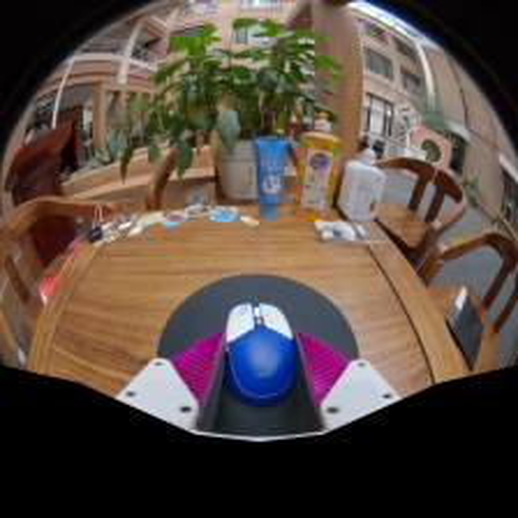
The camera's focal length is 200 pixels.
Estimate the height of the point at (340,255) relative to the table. 0.000 meters
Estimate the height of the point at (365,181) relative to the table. 0.099 meters
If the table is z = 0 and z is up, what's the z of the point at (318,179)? 0.090 meters
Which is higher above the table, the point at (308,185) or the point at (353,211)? the point at (308,185)
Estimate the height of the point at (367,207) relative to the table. 0.041 meters
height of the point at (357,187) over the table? 0.082 meters
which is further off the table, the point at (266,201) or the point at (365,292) the point at (266,201)
